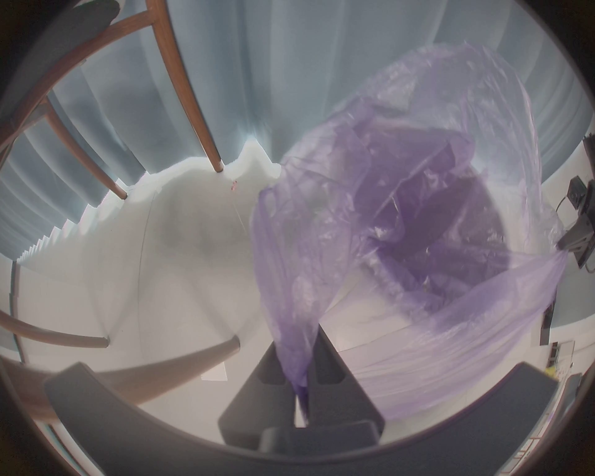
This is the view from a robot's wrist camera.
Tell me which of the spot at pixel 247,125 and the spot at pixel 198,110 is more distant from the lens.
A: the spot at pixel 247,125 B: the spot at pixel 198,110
A
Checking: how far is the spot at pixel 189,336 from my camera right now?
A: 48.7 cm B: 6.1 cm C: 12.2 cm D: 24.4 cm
D
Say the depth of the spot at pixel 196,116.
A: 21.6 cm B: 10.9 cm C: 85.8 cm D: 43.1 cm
A
